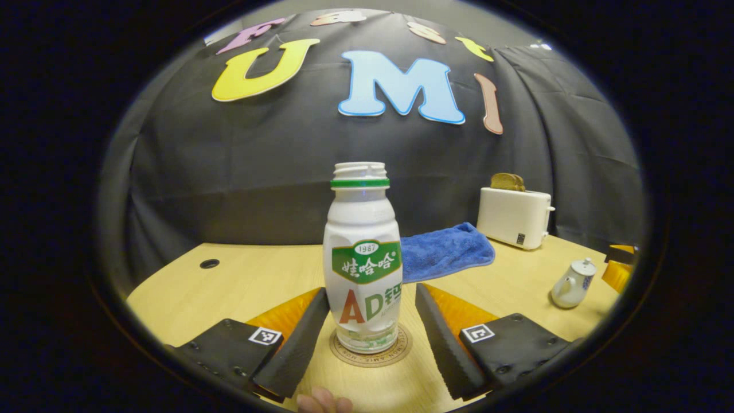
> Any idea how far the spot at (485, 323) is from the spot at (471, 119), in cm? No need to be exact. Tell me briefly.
The distance is about 64 cm.
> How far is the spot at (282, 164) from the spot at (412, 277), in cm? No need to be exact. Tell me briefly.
40 cm
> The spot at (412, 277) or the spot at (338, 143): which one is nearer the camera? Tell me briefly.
The spot at (412, 277), by the look of it.
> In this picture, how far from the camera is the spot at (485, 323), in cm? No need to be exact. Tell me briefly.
Estimated at 7 cm.
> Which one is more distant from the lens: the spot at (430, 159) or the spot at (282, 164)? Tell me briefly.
I'd go with the spot at (430, 159).
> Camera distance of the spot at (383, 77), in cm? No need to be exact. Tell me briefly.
It's 38 cm away.
